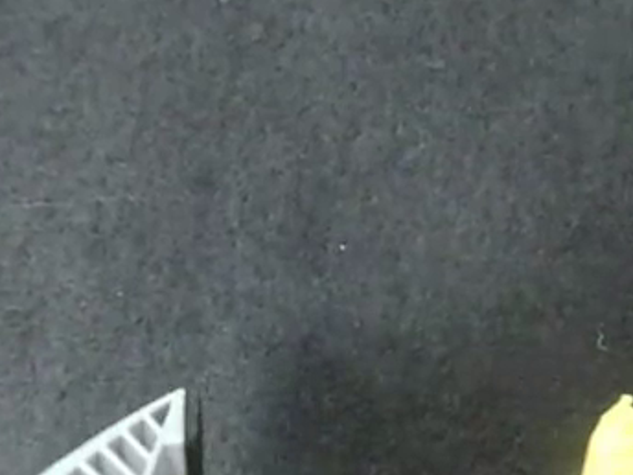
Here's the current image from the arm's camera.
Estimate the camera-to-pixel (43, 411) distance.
about 14.4cm
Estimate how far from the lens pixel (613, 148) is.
about 15.1cm
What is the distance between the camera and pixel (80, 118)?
about 14.8cm
